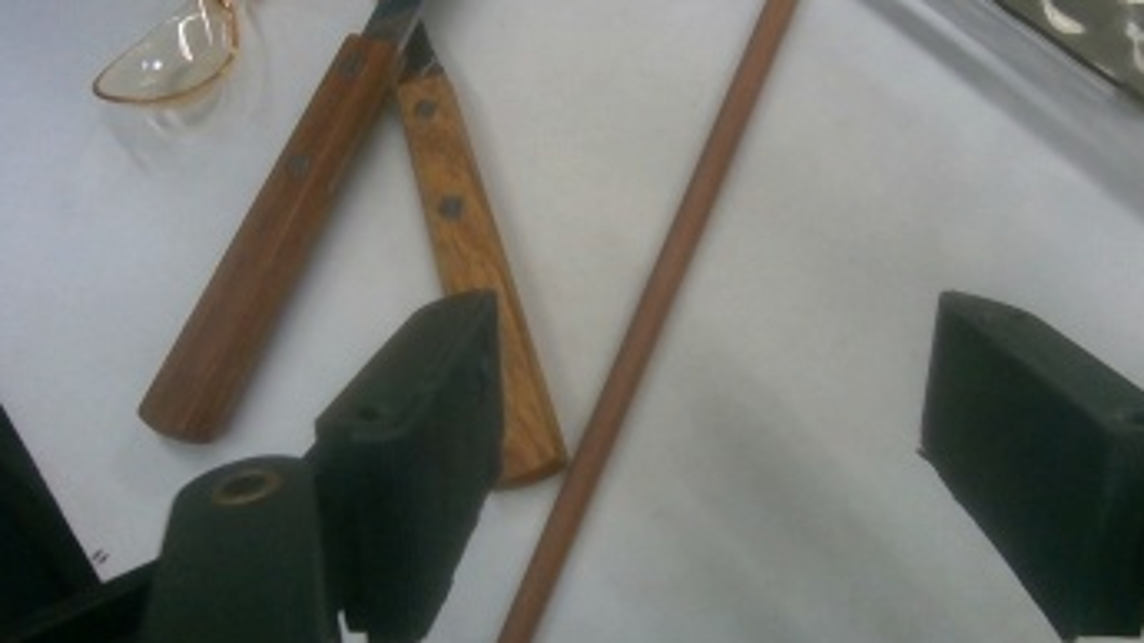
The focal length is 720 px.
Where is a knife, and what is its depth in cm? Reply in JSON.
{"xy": [472, 263], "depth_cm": 15.3}
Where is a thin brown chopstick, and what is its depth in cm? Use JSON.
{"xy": [701, 193], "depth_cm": 16.9}
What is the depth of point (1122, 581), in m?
0.068
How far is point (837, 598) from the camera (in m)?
0.140
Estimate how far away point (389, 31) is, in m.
0.172
